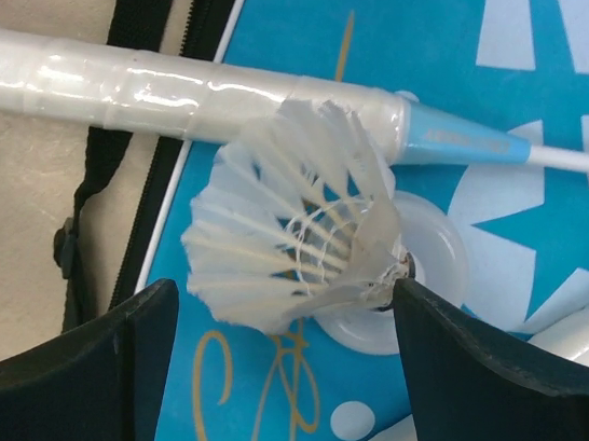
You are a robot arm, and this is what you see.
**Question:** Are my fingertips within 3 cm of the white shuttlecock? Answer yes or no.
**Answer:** yes

